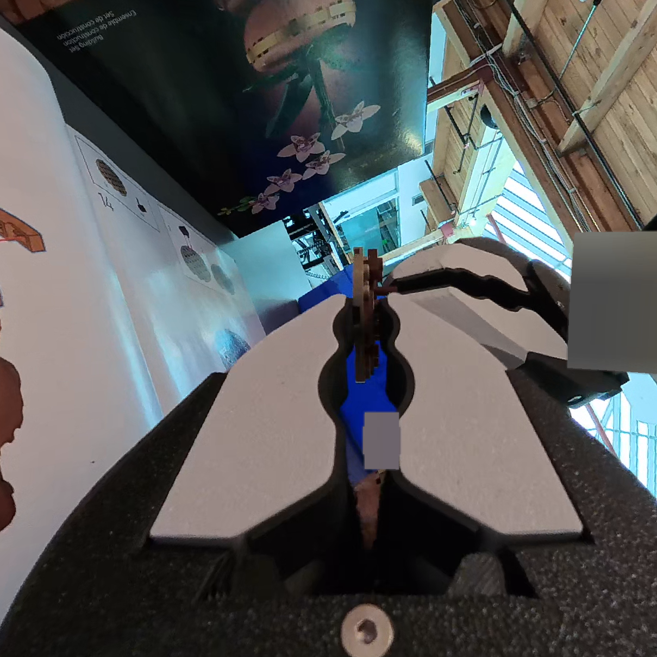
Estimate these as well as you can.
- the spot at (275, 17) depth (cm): 22.3
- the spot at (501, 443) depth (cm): 7.5
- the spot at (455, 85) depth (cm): 462.5
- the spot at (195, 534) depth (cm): 6.6
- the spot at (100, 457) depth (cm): 11.5
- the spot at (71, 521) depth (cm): 7.0
